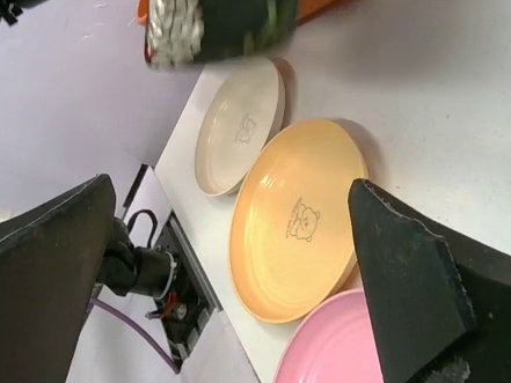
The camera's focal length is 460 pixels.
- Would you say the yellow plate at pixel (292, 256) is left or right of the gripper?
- Right.
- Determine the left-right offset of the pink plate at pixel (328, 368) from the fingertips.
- Right 6.7cm.
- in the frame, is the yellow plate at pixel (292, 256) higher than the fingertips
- No.
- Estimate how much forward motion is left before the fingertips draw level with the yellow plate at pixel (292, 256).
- 10.7cm.
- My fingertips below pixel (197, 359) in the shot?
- No.
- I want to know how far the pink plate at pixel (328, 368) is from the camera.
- 35.3cm.
